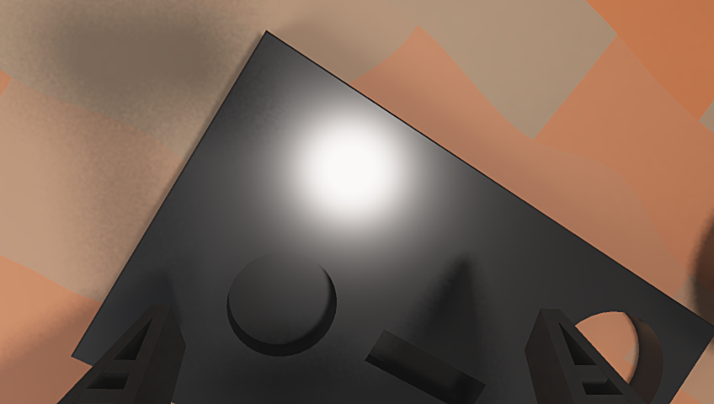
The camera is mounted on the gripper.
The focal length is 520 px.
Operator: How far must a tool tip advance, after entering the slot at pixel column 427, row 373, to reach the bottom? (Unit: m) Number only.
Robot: 0.007
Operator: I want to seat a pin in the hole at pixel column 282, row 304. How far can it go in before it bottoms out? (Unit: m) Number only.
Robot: 0.008
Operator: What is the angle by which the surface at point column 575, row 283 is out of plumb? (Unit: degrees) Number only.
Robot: 90
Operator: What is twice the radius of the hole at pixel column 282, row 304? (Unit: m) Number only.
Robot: 0.029
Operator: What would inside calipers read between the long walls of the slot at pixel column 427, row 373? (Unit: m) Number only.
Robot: 0.010
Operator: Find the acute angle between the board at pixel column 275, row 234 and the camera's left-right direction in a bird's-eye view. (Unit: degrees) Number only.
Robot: 32
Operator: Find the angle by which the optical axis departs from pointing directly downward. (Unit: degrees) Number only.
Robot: 13
